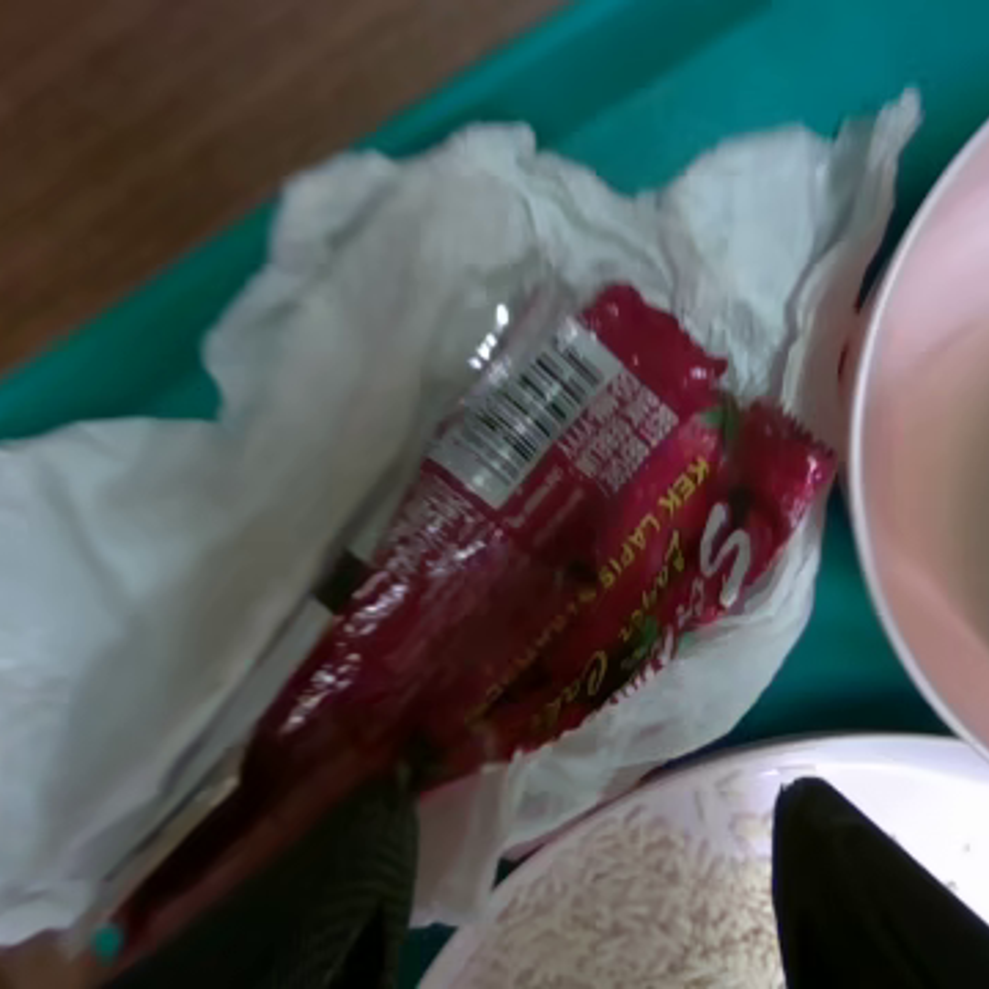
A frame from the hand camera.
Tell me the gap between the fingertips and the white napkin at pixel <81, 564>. 105 mm.
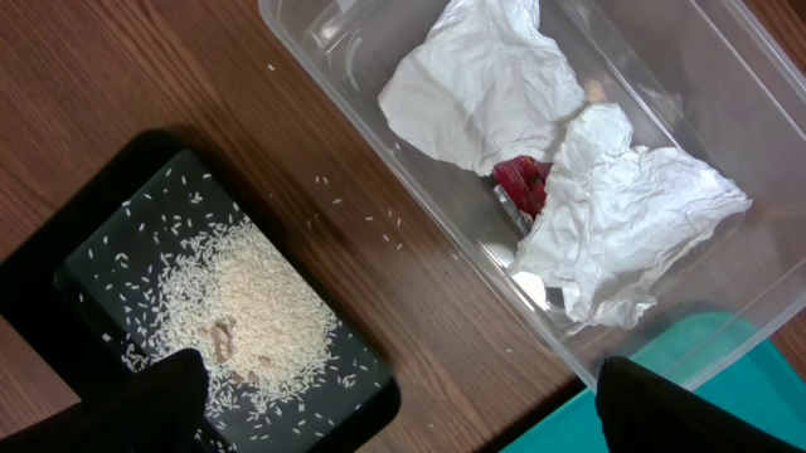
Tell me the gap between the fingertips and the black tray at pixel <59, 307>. 366 mm.
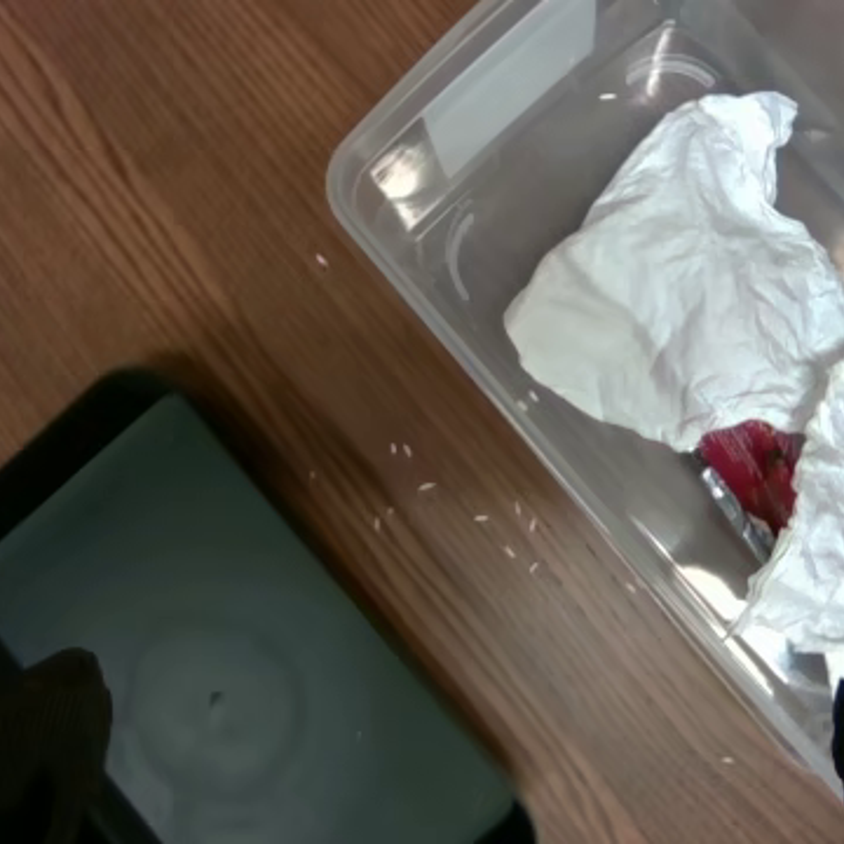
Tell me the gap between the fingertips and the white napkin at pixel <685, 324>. 238 mm.
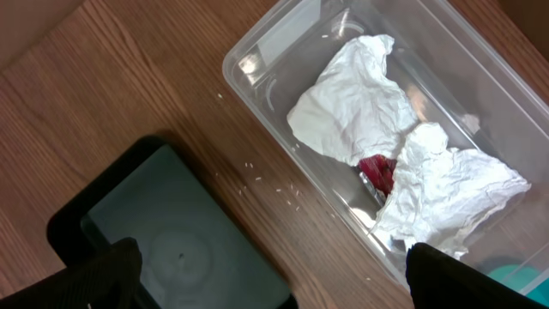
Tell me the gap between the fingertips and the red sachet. 240 mm.
